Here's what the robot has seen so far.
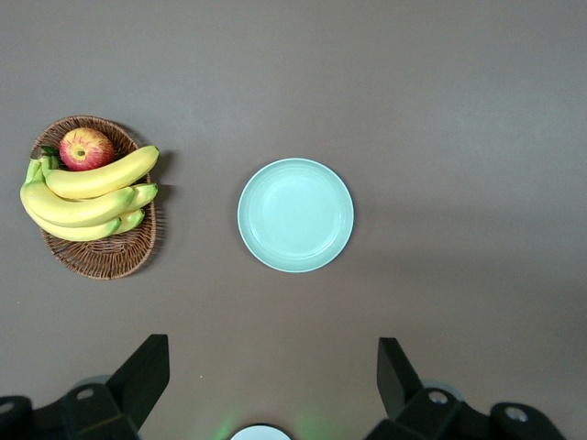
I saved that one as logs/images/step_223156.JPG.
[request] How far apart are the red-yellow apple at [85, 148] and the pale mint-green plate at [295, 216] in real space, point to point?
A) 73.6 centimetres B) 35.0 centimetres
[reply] B
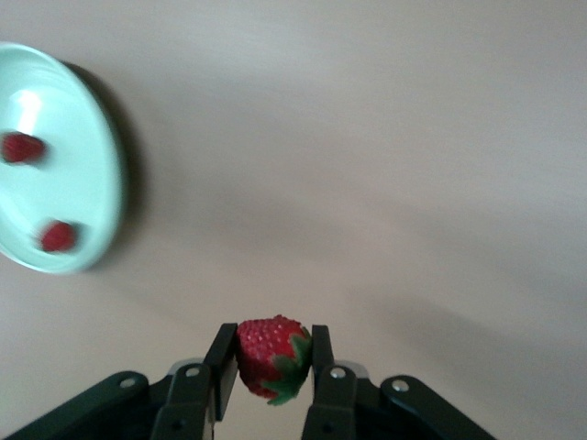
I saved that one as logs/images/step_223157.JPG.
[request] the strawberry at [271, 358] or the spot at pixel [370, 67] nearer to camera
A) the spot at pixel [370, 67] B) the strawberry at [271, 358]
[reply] B
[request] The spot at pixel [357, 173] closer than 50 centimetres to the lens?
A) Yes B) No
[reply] A
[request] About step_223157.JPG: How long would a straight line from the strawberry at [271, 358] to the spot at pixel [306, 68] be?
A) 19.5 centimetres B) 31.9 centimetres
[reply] A
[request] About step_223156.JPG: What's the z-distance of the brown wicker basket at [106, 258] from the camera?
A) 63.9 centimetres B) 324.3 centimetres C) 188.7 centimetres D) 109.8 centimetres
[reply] A
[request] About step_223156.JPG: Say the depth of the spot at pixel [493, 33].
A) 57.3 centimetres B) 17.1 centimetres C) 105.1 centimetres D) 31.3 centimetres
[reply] A
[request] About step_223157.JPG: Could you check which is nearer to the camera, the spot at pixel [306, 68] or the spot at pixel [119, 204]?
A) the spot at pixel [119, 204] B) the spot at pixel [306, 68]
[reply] B
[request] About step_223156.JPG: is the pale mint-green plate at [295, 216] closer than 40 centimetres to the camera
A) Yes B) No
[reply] B
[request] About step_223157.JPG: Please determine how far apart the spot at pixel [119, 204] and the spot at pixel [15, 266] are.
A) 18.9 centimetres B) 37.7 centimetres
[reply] A
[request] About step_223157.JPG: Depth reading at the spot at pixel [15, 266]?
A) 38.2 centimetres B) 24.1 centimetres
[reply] A
